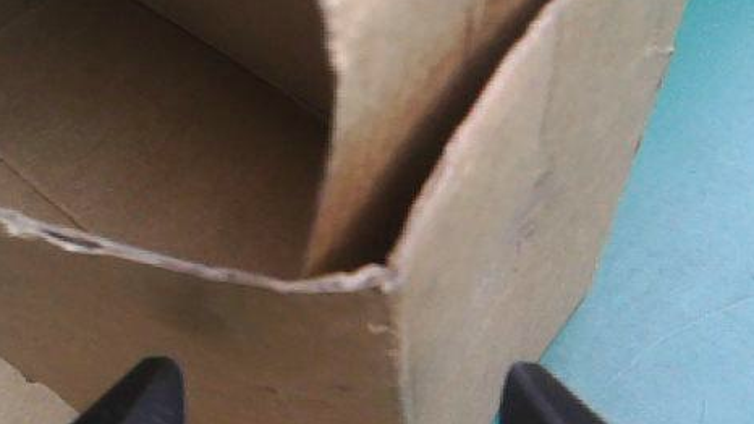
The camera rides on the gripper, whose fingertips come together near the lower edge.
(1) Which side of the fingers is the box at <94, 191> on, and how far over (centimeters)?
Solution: To line the gripper up with the box at <94, 191>, it needs to move 9.2 centimeters to the left.
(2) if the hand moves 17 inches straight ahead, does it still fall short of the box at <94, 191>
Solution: no
